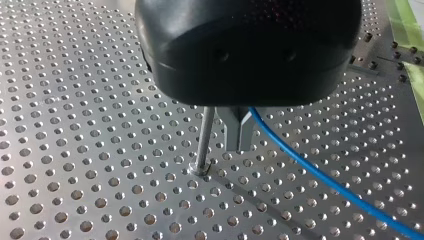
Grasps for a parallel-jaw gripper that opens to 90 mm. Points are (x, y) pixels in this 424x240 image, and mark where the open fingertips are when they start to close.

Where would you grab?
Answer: [[196, 125], [215, 150]]

